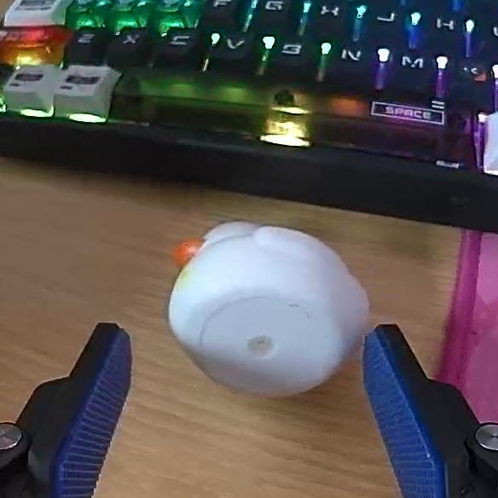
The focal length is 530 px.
[request] Seen through the front of a slide of this image, which side holds the keyboard at (456, 82), right or left?
[reply] right
[request] One statement says the keyboard at (456, 82) is right of the image centre; another says it is left. Which should be accepted, the first or the second?
[reply] the first
